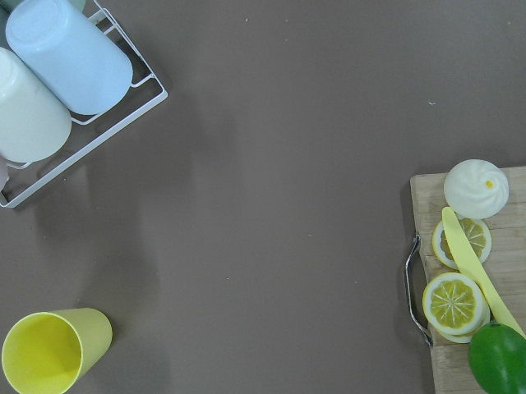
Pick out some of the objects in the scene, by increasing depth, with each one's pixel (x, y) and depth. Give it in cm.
light blue cup: [77, 61], 30.6 cm
white cup: [34, 124], 32.0 cm
white meringue: [476, 189], 36.0 cm
lemon slice: [453, 304], 36.5 cm
lemon slice: [466, 338], 36.5 cm
yellow cup: [47, 352], 37.8 cm
yellow plastic knife: [466, 259], 37.8 cm
lemon slice: [477, 231], 38.6 cm
wooden cutting board: [505, 265], 38.6 cm
white wire rack: [146, 91], 44.0 cm

